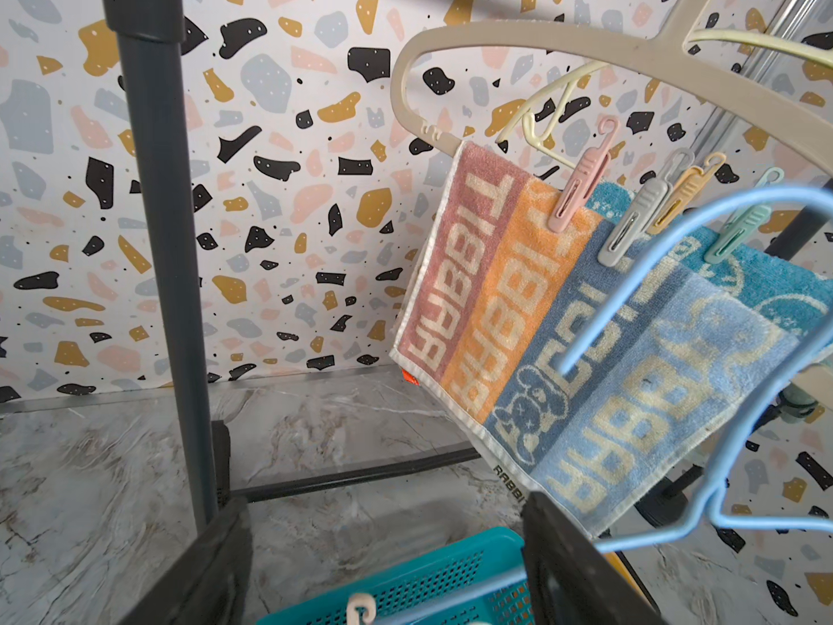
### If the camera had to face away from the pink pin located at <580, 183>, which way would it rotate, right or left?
left

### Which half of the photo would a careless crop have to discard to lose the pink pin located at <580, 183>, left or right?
right

